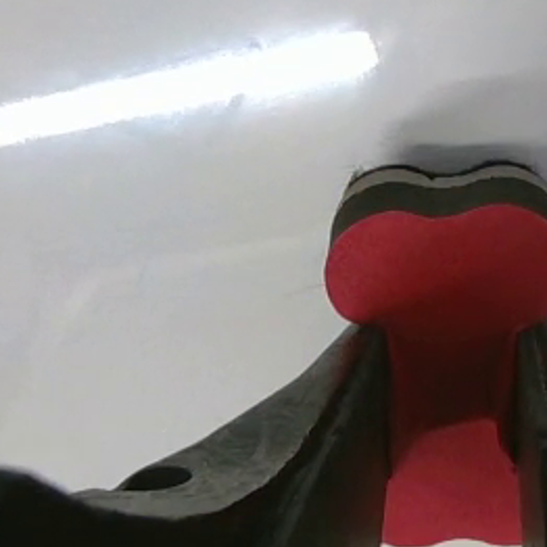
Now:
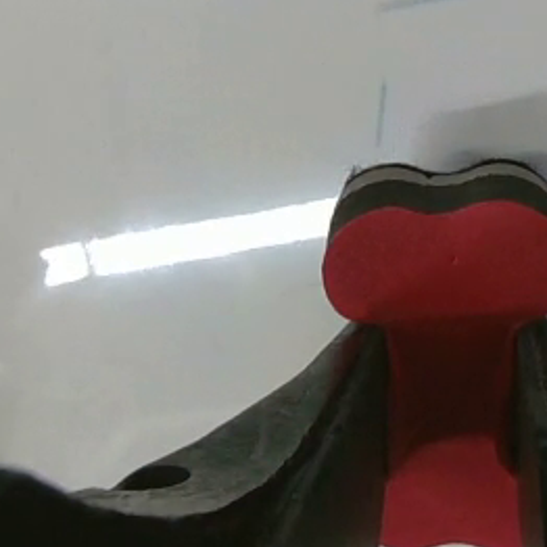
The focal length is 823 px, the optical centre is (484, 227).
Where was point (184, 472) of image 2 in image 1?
on the gripper
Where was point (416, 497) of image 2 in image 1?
moved
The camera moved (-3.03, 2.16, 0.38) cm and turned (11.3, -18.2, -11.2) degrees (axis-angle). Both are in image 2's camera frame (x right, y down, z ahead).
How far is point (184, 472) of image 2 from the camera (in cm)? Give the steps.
Same point in image 1: it moves with the camera, so can't triangulate
Estimated depth ~ 7.8 cm
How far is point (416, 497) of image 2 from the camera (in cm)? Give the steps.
Same point in image 1: it moved, so can't triangulate
Estimated depth ~ 14.3 cm
